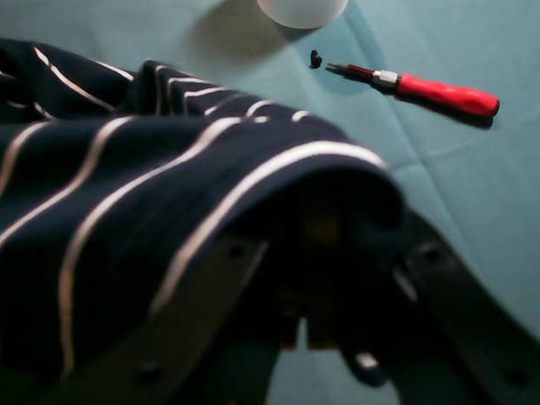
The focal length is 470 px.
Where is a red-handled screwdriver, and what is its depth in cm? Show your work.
Position in the image: (468, 100)
Opposite edges: (327, 65), (498, 108)
Size in the image = √((498 − 327)² + (108 − 65)²) = 176 px
Actual size ≈ 14.4 cm
Depth = focal length × actual size ÷ size in the image = 470 × 14.4 ÷ 176 = 38.5 cm
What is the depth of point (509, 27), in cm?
42.9
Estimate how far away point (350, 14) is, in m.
0.423
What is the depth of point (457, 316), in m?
0.068
